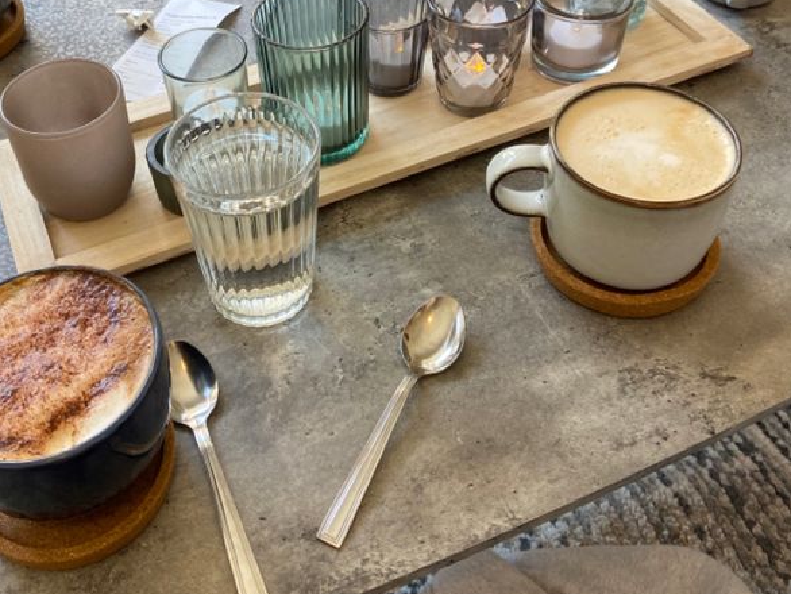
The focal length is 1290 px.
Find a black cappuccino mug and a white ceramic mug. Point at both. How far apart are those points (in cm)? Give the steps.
Black cappuccino mug: at (50, 469), depth ≈ 53.5 cm
White ceramic mug: at (626, 184), depth ≈ 62.3 cm
Offset across the image ≈ 28.7 cm
Depth offset = 62.3 − 53.5 = 8.8 cm
Straight-line distance = √(offset across the image² + depth offset²) = √(28.7² + 8.8²) = 30.0 cm
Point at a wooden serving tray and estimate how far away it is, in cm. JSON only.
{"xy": [381, 153], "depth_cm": 73.4}
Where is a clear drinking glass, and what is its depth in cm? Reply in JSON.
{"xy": [249, 201], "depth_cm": 62.1}
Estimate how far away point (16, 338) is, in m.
0.584
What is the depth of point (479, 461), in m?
0.598
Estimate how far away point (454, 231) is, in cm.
70.2
